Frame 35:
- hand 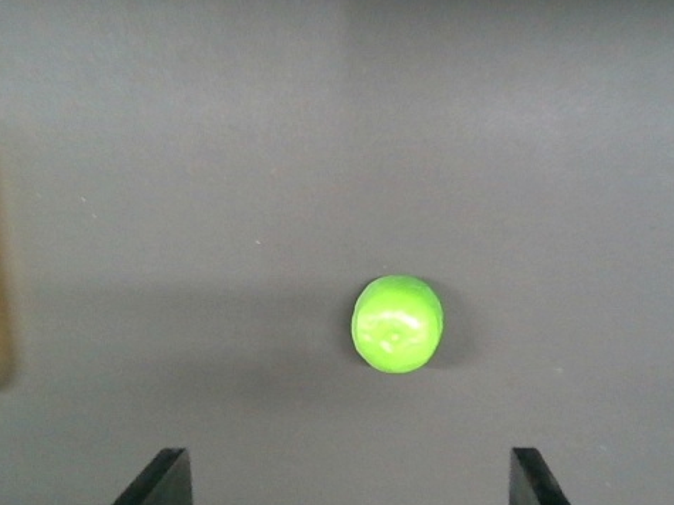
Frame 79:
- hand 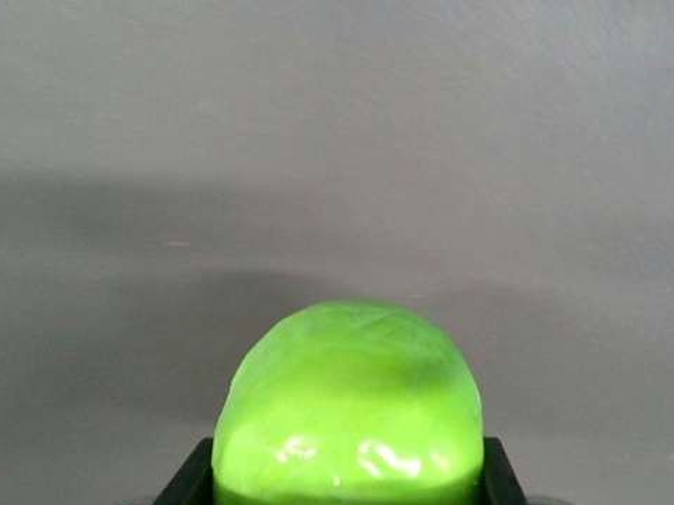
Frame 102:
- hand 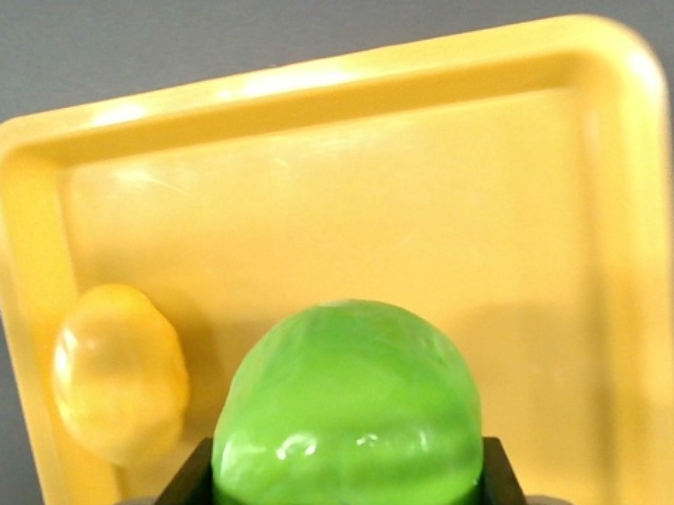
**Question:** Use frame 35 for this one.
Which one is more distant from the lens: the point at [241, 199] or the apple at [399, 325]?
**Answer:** The point at [241, 199] is further away.

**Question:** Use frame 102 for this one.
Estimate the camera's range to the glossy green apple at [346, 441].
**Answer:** It's about 12.1 cm away.

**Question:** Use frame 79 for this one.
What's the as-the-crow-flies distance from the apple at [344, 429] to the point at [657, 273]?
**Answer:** Close to 21.8 cm.

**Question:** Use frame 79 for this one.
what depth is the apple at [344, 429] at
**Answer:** 12.2 cm from the camera.

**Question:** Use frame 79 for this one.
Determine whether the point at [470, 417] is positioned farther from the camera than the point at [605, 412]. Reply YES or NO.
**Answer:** NO

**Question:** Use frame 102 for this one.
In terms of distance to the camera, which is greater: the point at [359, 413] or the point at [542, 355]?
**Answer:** The more distant is the point at [542, 355].

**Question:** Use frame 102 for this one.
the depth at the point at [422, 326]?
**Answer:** Roughly 15.1 cm from the viewpoint.

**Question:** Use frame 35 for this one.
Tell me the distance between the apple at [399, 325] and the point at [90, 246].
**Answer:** ~30.0 cm

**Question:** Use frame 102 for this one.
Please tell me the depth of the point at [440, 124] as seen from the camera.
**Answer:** Around 26.0 cm.

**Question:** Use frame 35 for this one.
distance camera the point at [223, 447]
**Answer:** 53.9 cm, roughly.

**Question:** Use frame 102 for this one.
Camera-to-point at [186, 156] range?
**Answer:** It's 29.3 cm away.

